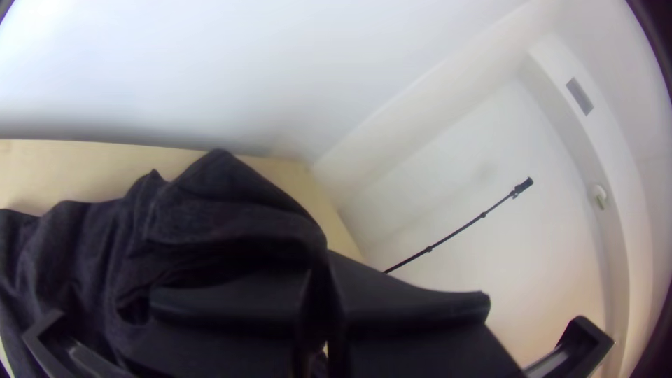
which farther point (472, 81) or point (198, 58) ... Point (472, 81).
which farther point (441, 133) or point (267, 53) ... Point (441, 133).
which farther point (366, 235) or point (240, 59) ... Point (366, 235).
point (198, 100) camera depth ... 37.1 centimeters.
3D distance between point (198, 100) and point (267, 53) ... 14.9 centimeters.
